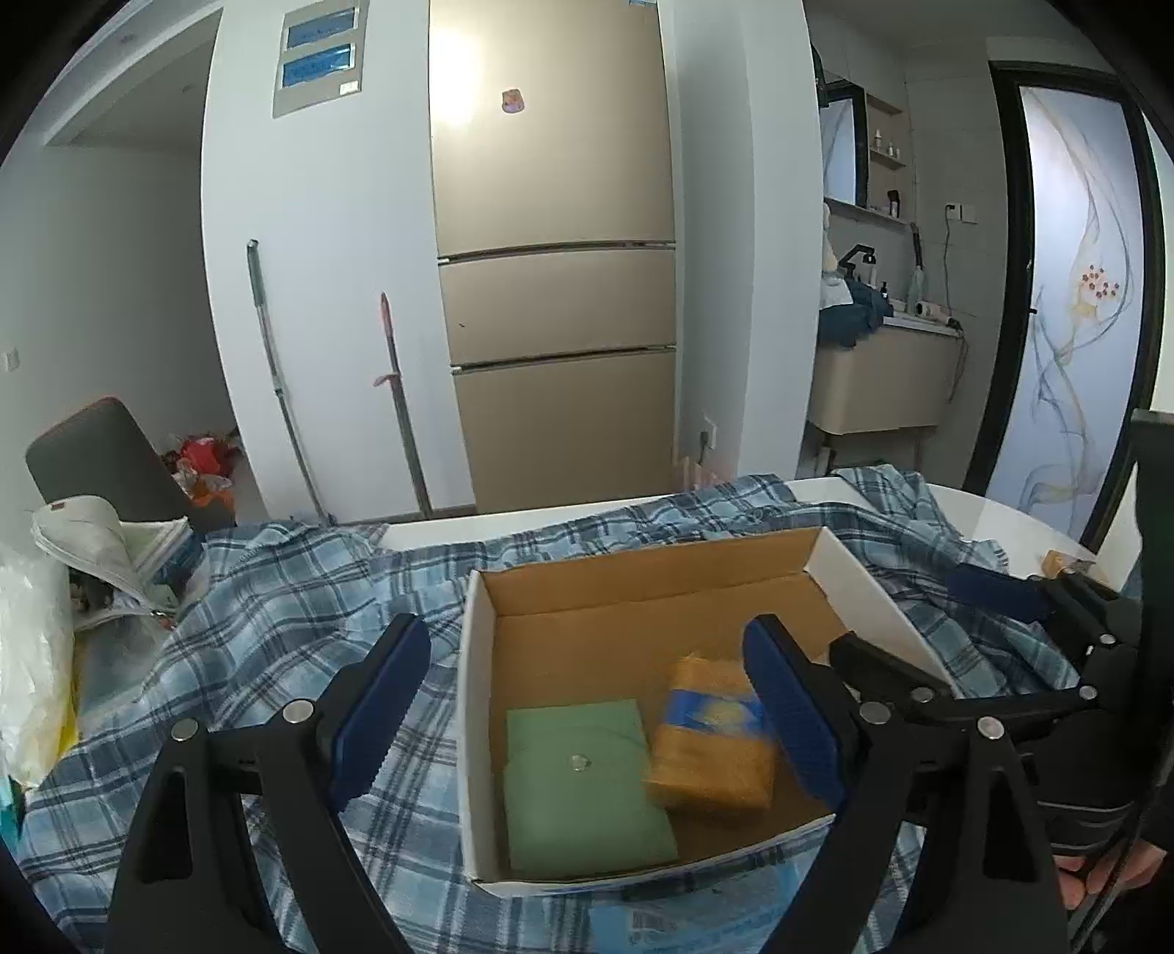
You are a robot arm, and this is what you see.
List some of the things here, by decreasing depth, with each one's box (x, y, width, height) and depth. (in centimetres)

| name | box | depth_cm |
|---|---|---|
| red plastic bag | [180, 437, 50, 40] | 193.5 |
| beige refrigerator | [430, 0, 246, 511] | 74.7 |
| open cardboard box | [456, 528, 501, 369] | 27.2 |
| green square box | [503, 699, 175, 181] | 16.6 |
| brown package | [646, 655, 130, 157] | 16.6 |

